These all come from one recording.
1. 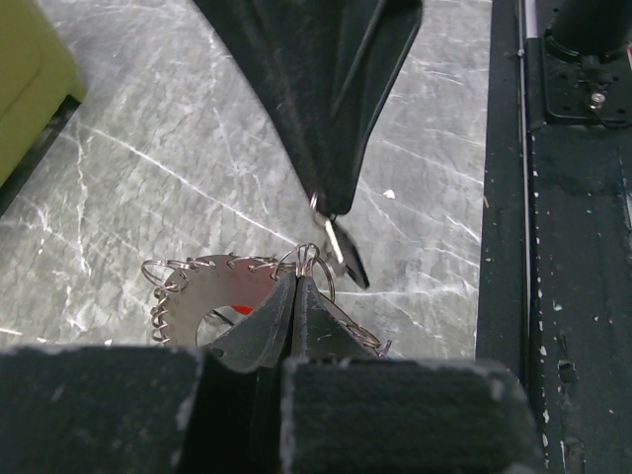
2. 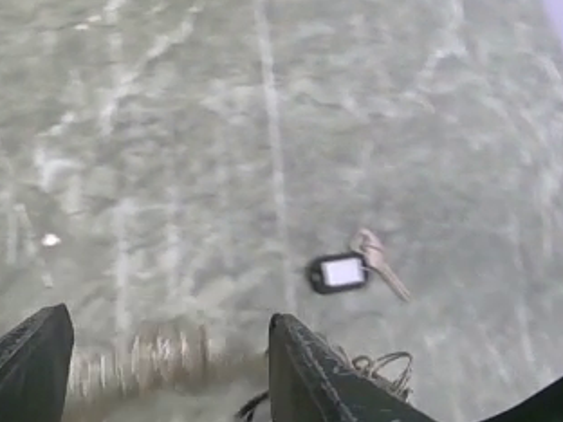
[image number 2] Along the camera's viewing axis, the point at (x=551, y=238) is 23.4 inches out.
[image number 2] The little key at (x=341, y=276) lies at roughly 16.5 inches from the camera.
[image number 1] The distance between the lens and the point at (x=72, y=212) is 13.9 inches.
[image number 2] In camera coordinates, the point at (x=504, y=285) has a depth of 20.8 inches.
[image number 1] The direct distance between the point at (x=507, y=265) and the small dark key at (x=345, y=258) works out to 7.0 inches.
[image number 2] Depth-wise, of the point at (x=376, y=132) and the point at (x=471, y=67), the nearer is the point at (x=376, y=132).
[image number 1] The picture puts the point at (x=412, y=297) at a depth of 10.6 inches.
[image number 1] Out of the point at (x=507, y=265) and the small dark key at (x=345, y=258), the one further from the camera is the point at (x=507, y=265).
